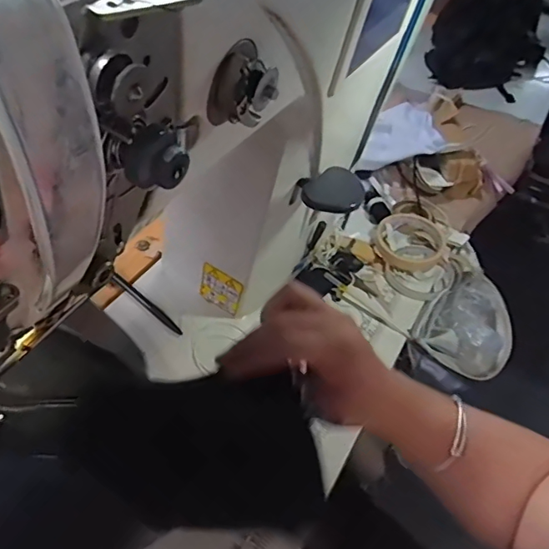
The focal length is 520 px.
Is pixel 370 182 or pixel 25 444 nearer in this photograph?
pixel 25 444

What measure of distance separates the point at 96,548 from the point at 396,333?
0.403m

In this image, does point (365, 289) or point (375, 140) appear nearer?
point (365, 289)

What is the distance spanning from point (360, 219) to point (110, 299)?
0.356m

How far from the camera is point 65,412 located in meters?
0.285

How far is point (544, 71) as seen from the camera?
3.403 ft

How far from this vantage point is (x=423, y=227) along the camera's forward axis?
0.687 meters

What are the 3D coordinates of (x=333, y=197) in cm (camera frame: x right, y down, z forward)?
(4.9, -6.5, 43.2)

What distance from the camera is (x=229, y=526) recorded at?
28.6 cm

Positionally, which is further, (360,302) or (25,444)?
(360,302)

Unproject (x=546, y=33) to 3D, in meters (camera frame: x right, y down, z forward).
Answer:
(0.611, -0.542, 1.162)

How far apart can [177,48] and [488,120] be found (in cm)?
82.5

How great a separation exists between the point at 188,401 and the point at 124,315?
24.2cm

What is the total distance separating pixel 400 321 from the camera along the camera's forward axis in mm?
600

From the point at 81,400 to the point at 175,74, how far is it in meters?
0.192

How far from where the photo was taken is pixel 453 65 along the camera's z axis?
101.6 cm

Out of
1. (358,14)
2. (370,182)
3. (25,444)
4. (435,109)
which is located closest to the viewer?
(25,444)

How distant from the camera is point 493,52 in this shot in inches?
37.64

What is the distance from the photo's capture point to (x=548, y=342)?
1.890m

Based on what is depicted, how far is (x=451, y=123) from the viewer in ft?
2.821

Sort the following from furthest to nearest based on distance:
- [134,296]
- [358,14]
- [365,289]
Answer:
[365,289]
[134,296]
[358,14]

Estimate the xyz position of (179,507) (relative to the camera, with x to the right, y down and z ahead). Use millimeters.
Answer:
(-51, 127, 280)

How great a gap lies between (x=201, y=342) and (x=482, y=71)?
31.28 inches
